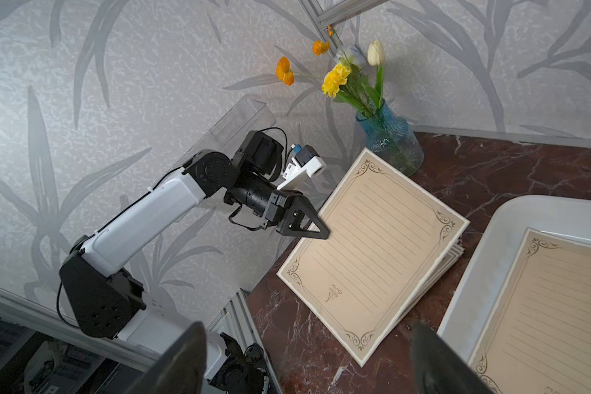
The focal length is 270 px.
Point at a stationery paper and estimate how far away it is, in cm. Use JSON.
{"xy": [360, 275], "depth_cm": 48.7}
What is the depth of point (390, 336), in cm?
49.2
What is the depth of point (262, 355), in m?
0.644
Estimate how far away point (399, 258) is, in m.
0.471
